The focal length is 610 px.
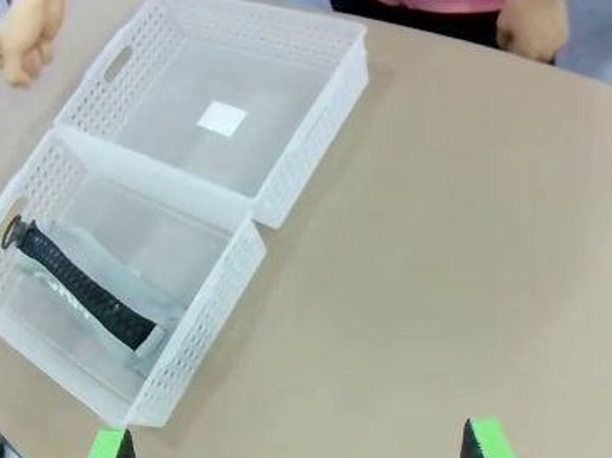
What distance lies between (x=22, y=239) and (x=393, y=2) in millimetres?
556

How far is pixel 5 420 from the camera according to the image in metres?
0.569

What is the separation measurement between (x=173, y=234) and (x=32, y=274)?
17.1 centimetres

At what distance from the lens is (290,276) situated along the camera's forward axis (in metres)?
0.552

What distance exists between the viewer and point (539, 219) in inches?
20.03

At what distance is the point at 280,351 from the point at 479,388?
17.4 centimetres

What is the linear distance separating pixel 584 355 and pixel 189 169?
431mm

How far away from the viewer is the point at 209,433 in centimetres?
50.4

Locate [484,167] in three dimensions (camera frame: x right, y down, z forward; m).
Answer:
(0.165, -0.057, 0.546)

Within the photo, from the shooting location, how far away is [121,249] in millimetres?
622

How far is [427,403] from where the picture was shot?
1.531 feet

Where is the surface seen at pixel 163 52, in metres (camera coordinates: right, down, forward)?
(-0.175, -0.220, 0.719)

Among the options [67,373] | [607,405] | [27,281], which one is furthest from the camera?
[27,281]

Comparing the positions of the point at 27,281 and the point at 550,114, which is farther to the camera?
the point at 27,281

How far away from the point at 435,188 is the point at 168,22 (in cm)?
39.4

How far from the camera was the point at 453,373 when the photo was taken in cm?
47.1

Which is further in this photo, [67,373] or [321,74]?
[321,74]

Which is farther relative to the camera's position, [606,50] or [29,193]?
[606,50]

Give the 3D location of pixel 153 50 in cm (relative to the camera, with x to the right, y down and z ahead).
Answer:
(-18.6, -22.0, 70.9)

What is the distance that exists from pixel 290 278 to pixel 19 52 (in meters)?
0.392

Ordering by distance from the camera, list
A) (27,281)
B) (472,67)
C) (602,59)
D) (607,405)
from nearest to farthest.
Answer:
(607,405) → (472,67) → (27,281) → (602,59)

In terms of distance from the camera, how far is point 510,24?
65.3 cm

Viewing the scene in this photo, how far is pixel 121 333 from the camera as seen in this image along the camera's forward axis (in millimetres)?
482
